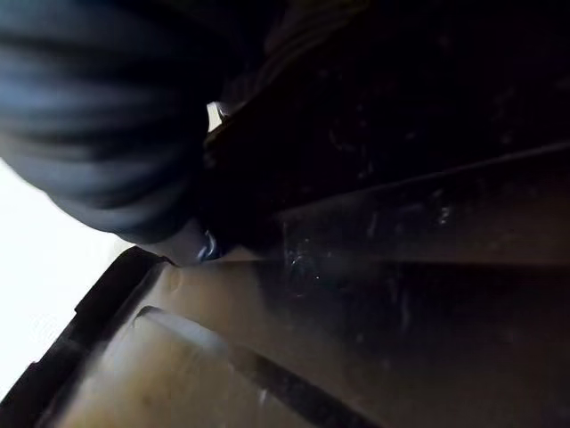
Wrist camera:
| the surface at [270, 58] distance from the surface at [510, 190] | 2.6 inches |
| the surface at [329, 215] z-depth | 3.0 inches |
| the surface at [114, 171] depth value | 2.4 inches |
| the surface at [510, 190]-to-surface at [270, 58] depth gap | 1.3 inches |
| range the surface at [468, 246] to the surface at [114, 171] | 2.8 inches |
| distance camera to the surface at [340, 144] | 2.9 inches |
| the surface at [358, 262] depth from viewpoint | 2.5 inches |
